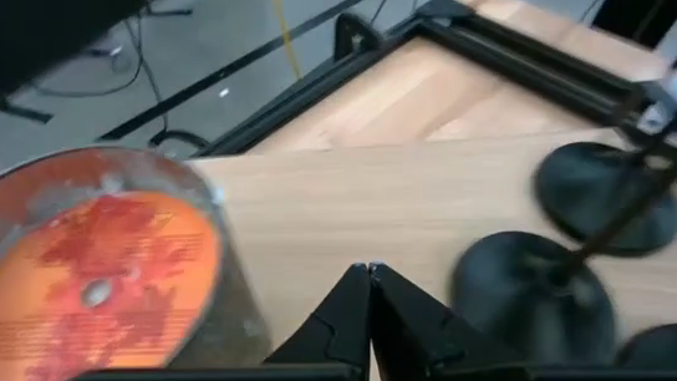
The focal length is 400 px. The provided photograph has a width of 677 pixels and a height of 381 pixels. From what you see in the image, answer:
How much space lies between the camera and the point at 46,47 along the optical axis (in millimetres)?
1752

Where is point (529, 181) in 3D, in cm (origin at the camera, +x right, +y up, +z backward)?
(10.2, 0.5, -21.7)

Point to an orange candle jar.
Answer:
(88,289)

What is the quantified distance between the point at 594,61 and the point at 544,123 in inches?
5.34

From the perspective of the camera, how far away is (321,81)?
1.542 ft

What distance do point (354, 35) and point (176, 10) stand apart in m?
2.037

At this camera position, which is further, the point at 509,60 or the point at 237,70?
the point at 237,70

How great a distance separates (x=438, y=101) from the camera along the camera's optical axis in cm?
47.5

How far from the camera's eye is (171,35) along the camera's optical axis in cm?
204.8

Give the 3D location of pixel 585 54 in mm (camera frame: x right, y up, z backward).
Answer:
(310, 171, -519)

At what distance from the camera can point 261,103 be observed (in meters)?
1.742

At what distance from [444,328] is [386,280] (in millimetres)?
25

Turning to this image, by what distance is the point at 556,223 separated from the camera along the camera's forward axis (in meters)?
0.198

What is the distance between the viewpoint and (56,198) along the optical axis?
109 mm

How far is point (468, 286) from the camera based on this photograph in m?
0.170

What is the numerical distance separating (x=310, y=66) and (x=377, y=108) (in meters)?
1.525

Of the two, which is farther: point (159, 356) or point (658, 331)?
point (658, 331)

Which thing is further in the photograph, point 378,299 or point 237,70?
point 237,70
